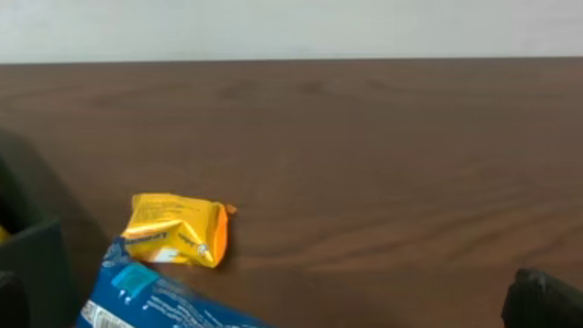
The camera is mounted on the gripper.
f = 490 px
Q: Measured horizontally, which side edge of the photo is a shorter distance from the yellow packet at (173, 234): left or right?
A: left
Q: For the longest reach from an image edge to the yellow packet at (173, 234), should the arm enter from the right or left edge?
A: right
